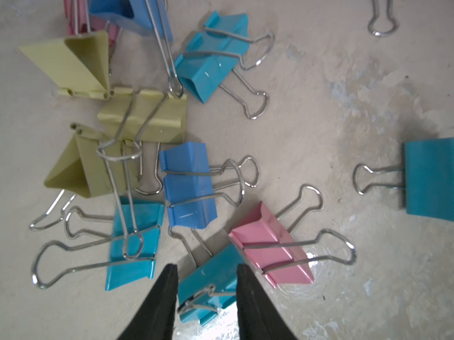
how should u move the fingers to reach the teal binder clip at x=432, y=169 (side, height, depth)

Right 0.153 m, up 0.029 m and forward 0.055 m.

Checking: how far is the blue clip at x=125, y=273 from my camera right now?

0.126 m.

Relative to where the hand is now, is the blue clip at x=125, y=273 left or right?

Left.

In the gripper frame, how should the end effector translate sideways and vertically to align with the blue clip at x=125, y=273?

Left 0.054 m and down 0.026 m.

